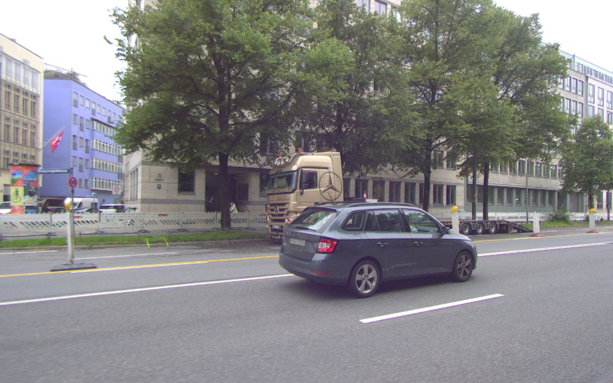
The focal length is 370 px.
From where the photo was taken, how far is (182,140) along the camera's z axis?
20.5m

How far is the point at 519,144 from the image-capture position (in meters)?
26.1

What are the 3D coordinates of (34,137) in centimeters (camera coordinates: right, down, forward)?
(-3208, -606, 4388)

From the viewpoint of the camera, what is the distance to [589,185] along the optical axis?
4064cm

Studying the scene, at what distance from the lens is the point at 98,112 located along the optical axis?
5811cm

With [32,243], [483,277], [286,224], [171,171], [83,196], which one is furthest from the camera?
[83,196]

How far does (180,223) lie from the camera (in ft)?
73.3

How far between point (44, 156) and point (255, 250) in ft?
188

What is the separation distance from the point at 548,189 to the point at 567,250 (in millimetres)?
44111

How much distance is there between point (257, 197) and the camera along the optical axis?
26.9m

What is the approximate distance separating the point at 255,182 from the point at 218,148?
1021 centimetres

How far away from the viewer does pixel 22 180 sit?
73.5ft

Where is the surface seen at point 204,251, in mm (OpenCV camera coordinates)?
(-3205, 1810, 11530)

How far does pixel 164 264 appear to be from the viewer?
28.2ft

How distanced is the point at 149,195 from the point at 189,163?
201 inches

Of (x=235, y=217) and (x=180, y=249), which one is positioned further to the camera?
(x=235, y=217)

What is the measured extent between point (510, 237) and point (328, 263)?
1430 cm

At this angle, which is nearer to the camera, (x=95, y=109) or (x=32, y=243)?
(x=32, y=243)

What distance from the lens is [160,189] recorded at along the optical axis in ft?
77.3

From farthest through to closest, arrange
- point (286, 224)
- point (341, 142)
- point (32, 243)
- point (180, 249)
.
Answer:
point (341, 142) → point (32, 243) → point (180, 249) → point (286, 224)

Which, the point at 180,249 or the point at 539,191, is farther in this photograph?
the point at 539,191

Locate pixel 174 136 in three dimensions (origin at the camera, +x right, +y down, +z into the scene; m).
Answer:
(-6.61, -2.66, 18.48)

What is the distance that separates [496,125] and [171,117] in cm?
1839
